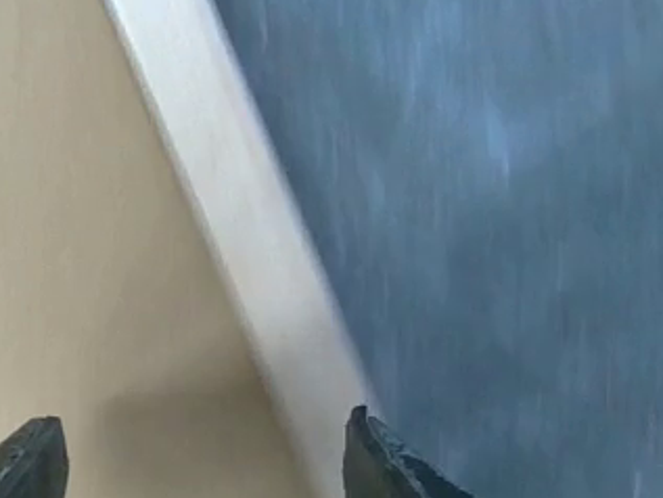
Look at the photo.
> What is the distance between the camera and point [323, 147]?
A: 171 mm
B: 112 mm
A
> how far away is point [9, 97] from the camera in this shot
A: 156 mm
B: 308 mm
A
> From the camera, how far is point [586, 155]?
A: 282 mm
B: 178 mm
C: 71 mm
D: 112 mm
B
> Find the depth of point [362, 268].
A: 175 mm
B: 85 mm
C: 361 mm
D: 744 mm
A
